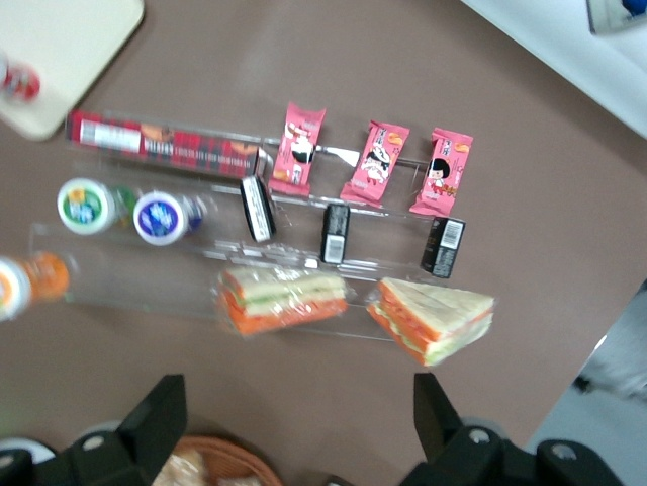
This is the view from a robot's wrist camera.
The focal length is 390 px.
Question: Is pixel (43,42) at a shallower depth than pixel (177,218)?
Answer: No.

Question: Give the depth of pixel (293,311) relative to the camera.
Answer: 40.0 centimetres.

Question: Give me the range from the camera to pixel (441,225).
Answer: 48.2 centimetres.

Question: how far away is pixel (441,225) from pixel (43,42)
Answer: 62.5 centimetres.

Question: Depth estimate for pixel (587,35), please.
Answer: 60.5 centimetres.

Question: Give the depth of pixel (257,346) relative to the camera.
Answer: 62.3 centimetres.

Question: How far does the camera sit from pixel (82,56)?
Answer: 56.9 centimetres.

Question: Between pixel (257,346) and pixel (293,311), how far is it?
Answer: 25.4 centimetres.

